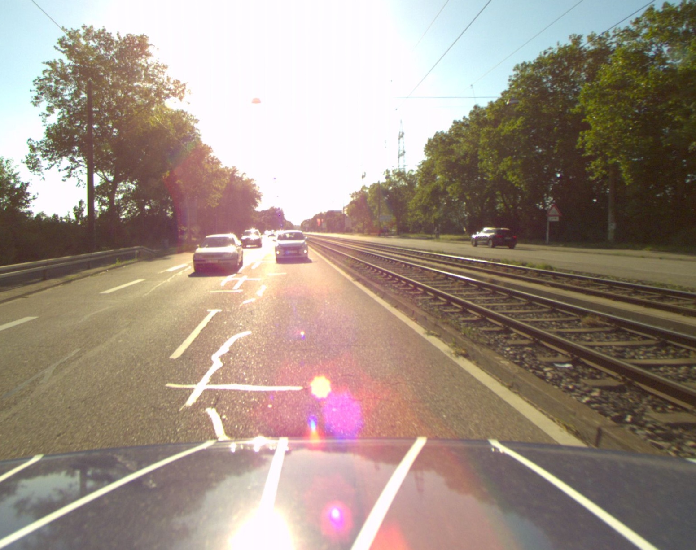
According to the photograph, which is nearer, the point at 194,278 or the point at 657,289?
the point at 657,289

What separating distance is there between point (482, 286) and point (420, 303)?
2.95 meters

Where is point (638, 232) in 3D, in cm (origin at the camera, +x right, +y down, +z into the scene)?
(1921, -311, 3118)

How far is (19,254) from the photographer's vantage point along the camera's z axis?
1569 cm

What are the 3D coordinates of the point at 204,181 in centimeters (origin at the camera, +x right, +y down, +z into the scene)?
(-1961, -1258, 5182)

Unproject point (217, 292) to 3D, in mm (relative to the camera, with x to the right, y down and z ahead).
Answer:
(-3637, 463, 10830)

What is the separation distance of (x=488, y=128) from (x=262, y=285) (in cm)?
3765

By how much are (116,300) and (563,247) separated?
3475 centimetres

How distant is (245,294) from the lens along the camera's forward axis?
10.4m

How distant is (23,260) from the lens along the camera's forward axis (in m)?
16.1

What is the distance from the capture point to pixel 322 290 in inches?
446

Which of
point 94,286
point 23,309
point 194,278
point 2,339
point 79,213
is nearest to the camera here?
point 2,339

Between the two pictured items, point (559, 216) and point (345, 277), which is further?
point (559, 216)

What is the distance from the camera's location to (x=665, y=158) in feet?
107

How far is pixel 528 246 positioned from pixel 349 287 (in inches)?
1292

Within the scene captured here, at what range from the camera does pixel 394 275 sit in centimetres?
1487

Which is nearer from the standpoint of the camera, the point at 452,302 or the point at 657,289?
the point at 452,302

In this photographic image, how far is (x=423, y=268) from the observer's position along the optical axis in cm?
1609

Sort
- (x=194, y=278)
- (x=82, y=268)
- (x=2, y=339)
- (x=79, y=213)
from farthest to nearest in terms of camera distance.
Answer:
(x=79, y=213), (x=82, y=268), (x=194, y=278), (x=2, y=339)

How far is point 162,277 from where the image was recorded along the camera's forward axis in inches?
564

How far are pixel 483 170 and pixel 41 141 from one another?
43437mm

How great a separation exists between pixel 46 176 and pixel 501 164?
41.3 meters

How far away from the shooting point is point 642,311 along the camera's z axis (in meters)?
9.13
